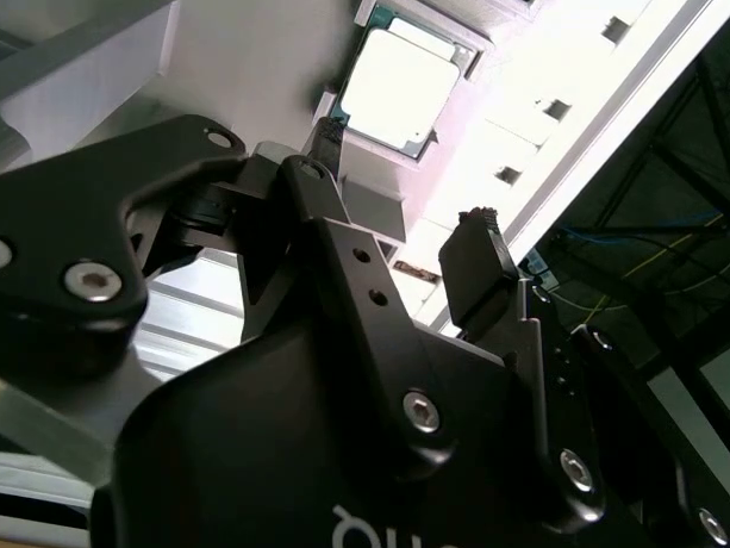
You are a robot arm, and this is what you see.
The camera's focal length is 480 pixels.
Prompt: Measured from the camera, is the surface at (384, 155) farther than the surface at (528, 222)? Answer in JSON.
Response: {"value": false}

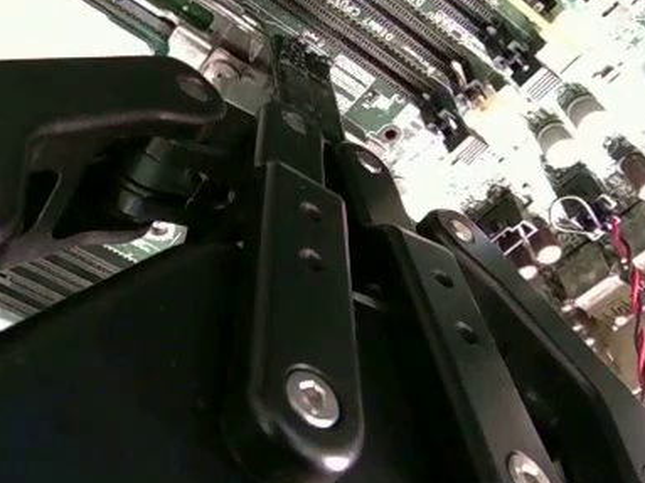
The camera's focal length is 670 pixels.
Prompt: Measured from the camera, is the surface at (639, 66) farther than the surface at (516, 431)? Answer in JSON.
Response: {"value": true}

